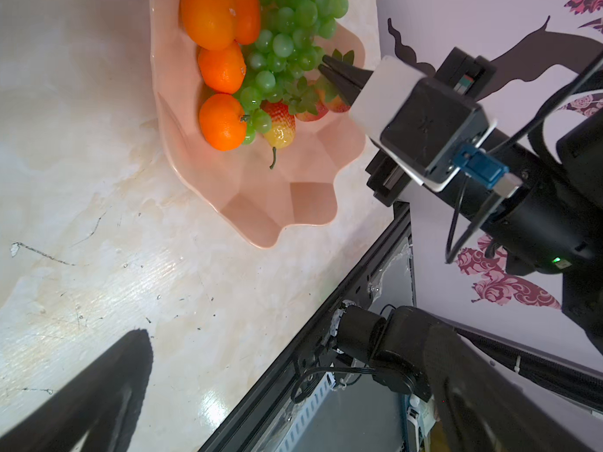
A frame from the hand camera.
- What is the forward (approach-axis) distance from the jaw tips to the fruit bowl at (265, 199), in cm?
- 18 centimeters.
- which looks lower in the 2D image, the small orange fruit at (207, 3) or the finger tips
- The finger tips.
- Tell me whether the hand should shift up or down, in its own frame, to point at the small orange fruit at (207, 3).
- Up.
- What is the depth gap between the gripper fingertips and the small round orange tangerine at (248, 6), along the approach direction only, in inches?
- 8 inches.
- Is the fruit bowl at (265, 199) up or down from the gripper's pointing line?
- Down.
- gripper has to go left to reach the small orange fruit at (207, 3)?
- Yes.
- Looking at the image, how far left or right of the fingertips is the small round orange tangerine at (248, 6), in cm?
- Left 3 centimeters.
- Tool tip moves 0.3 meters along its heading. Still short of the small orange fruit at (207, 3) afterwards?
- No.
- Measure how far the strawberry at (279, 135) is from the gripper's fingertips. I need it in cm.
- 21 centimeters.
